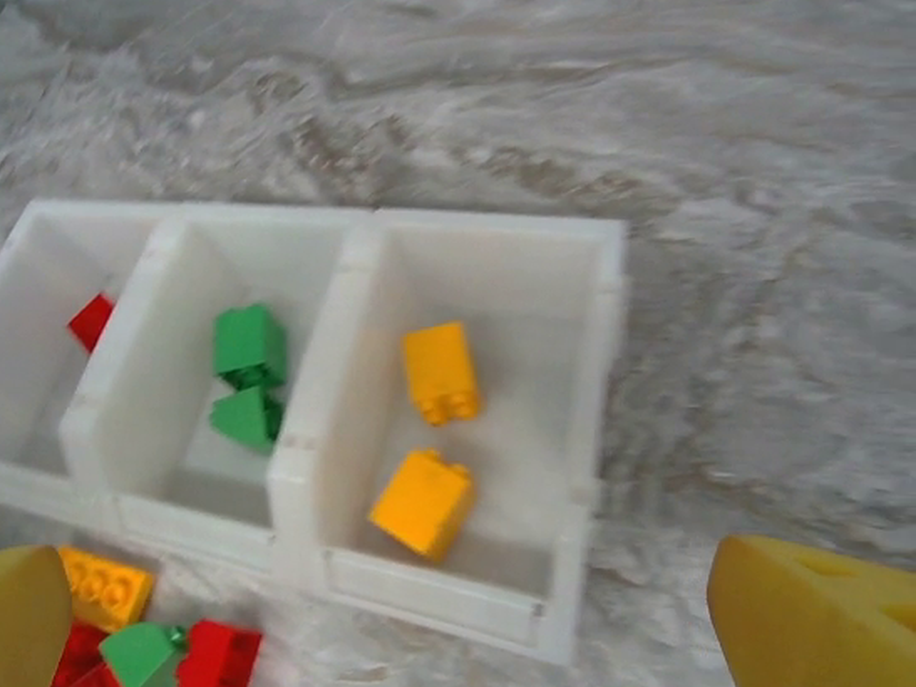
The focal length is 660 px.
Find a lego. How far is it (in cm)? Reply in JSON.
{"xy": [426, 501], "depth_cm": 29.6}
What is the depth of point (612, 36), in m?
0.447
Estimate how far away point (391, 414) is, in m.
0.345
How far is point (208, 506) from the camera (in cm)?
36.3
